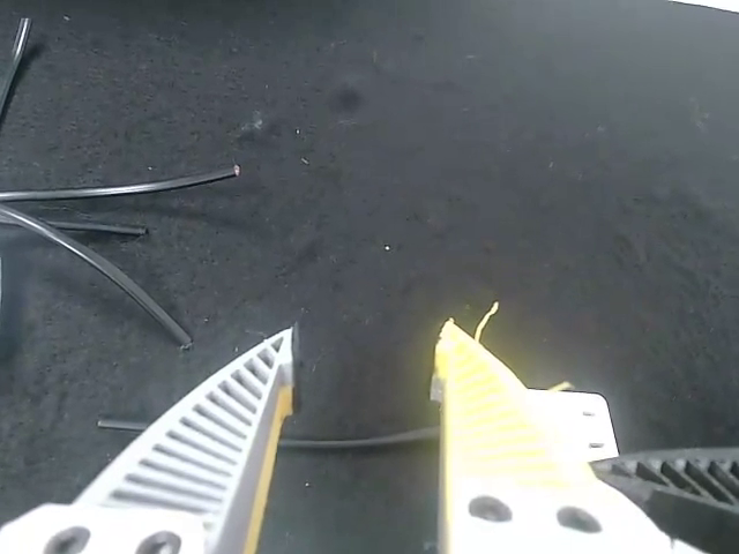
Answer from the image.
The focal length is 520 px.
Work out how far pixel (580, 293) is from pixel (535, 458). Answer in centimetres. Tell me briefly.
The vector from pixel (580, 293) to pixel (535, 458) has a length of 20.2 centimetres.
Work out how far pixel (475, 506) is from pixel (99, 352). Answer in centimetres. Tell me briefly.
The vector from pixel (475, 506) to pixel (99, 352) has a length of 16.9 centimetres.
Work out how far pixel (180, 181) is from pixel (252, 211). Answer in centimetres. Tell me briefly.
The vector from pixel (180, 181) to pixel (252, 211) has a length of 3.8 centimetres.
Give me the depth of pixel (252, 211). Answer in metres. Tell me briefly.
Along the camera's viewing axis, pixel (252, 211) is 0.256 metres out.
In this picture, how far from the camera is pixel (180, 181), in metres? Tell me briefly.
Pixel (180, 181) sits 0.256 metres from the camera.
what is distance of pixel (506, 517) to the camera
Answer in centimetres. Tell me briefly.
From the viewpoint of this photo, pixel (506, 517) is 7.4 centimetres away.
